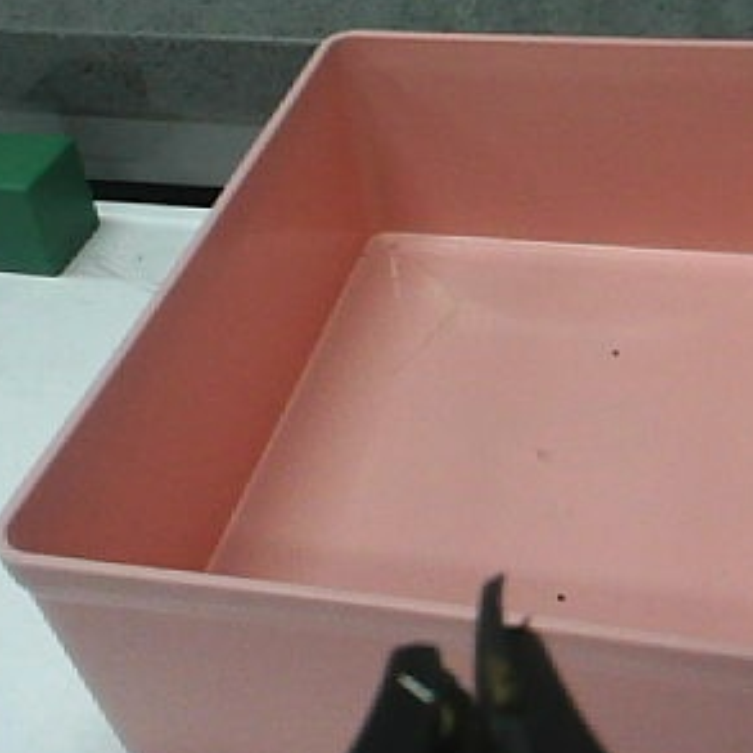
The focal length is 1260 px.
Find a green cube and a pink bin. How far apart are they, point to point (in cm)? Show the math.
Green cube: pixel (19, 201), depth ≈ 58.6 cm
Pink bin: pixel (543, 312), depth ≈ 55.8 cm
Difference in the image plane ≈ 24.6 cm
Depth difference = 58.6 - 55.8 = 2.8 cm
Distance = √(difference in the image plane² + depth difference²) = √(24.6² + 2.8²) = 24.8 cm
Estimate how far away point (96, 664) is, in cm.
35.7
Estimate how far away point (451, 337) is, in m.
0.547
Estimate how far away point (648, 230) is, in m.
0.582
